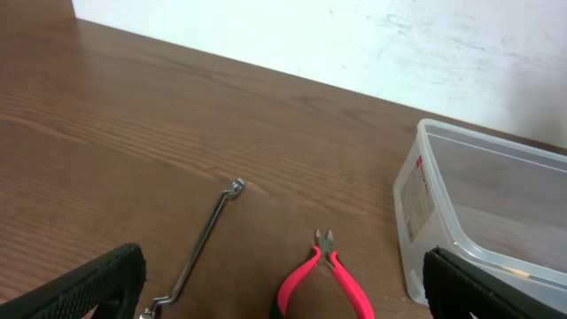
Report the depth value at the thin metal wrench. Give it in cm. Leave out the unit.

31.5

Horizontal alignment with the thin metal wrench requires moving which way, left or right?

left

